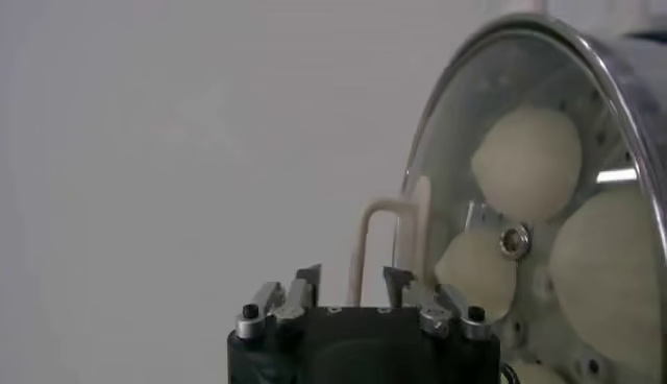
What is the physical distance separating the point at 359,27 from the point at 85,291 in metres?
0.531

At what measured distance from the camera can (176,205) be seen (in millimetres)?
469

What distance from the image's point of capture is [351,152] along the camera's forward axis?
50.3 centimetres

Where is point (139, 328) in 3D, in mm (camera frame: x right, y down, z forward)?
(-256, 171, 448)

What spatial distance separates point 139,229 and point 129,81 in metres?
0.206

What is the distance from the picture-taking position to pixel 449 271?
0.972 feet

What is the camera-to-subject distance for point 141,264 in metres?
0.457

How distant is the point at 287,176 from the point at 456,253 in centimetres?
27.2

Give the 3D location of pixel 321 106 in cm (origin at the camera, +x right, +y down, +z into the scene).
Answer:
(-1.8, -13.2, 50.3)

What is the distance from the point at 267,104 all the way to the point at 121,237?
10.57 inches

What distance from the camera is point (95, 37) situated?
1.569 feet

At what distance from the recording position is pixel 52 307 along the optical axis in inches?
17.39

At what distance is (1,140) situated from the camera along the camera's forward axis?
45.8cm

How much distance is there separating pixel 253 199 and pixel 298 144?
10.1 cm

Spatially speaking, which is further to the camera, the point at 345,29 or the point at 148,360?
the point at 345,29

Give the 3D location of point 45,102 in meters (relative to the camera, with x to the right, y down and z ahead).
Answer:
(-0.395, -0.130, 0.467)

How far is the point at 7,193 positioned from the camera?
0.452 meters

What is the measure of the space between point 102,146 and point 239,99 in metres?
0.196

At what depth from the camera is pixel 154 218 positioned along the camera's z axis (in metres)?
0.465
